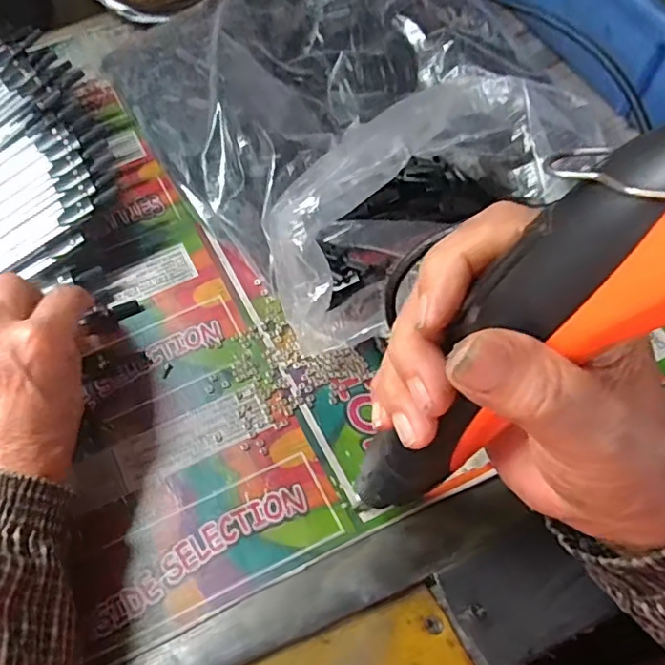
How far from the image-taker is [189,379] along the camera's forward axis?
0.331 metres

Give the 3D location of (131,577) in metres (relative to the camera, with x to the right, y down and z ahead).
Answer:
(-0.103, 0.125, 0.275)

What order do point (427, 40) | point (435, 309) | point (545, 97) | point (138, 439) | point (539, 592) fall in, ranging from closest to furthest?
point (435, 309) < point (539, 592) < point (138, 439) < point (545, 97) < point (427, 40)

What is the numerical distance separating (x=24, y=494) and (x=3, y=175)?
0.229 m

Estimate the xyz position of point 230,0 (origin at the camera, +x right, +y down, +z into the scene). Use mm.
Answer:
(-73, -227, 402)

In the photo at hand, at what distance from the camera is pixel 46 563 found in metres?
0.226

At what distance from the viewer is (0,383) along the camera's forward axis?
0.239 m

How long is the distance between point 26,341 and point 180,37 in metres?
0.257

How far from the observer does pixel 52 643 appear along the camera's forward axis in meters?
0.219

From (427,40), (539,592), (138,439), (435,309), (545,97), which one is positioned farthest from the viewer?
(427,40)

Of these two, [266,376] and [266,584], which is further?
[266,376]

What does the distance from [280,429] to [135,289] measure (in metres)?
0.134

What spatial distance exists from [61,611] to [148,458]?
0.306 feet

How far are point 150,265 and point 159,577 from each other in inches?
7.65

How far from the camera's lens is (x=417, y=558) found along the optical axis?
0.942ft

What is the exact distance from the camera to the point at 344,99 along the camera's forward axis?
41.0cm

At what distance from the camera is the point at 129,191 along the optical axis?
1.305 feet

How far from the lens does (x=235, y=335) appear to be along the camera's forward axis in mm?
347

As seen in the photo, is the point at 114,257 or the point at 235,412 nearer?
the point at 235,412

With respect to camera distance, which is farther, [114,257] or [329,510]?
[114,257]

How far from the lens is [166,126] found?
36.8 cm

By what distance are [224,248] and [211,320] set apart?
0.176 ft

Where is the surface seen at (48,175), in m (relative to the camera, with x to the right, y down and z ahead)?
(-0.181, -0.099, 0.350)
